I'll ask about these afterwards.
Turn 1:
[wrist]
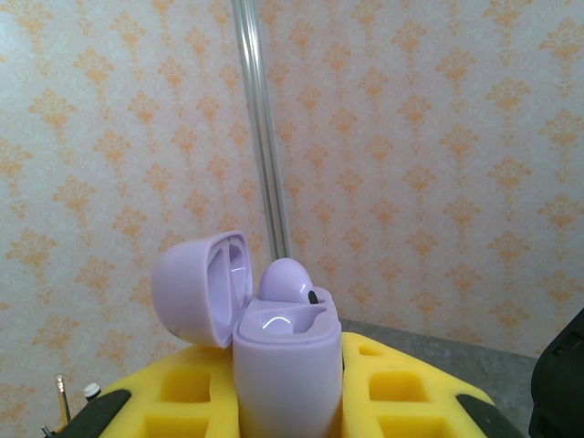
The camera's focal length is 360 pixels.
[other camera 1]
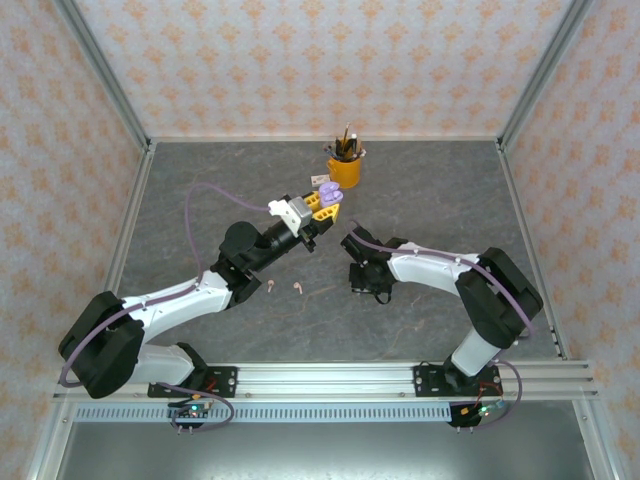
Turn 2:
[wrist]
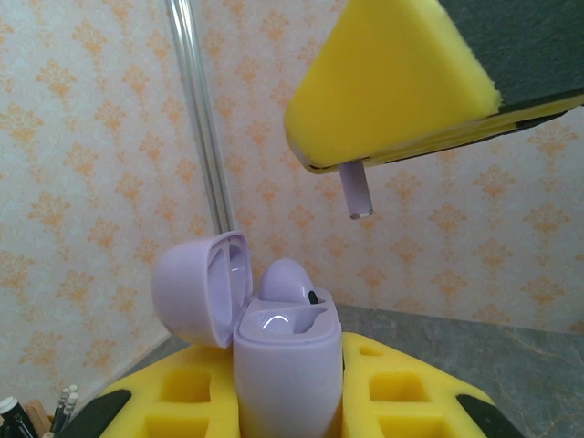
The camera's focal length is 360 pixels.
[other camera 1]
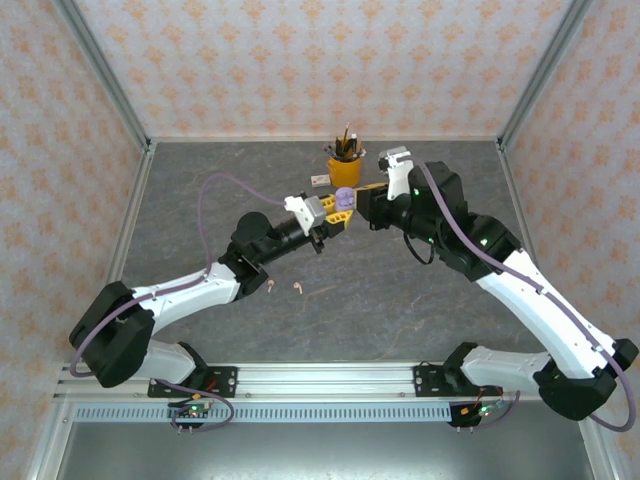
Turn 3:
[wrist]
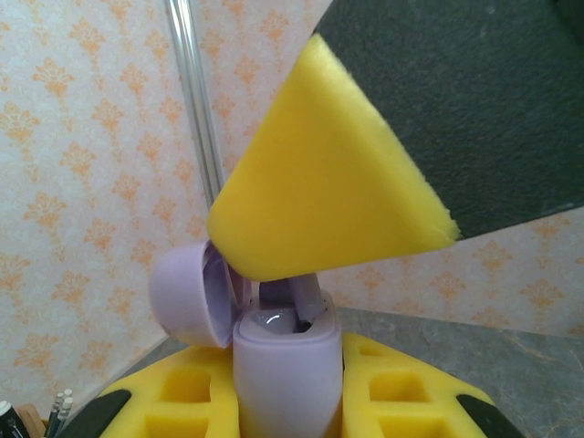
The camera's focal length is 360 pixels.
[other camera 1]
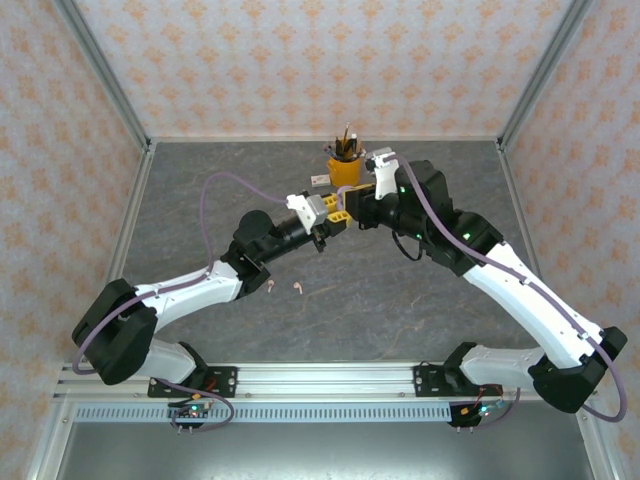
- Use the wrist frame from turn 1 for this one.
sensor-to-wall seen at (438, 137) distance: 61.9 cm
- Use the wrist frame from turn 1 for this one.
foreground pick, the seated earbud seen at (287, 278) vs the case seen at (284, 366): the case
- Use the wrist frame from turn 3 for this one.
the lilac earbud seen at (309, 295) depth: 7.2 cm
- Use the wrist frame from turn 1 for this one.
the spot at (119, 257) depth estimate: 58.0 cm
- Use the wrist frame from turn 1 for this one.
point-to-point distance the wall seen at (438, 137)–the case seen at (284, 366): 63.9 cm
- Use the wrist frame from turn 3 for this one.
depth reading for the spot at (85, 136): 56.6 cm
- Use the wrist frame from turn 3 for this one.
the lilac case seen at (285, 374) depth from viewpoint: 5.8 cm
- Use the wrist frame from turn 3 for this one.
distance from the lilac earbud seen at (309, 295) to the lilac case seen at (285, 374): 1.8 cm
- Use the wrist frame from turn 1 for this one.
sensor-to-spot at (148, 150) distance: 61.6 cm
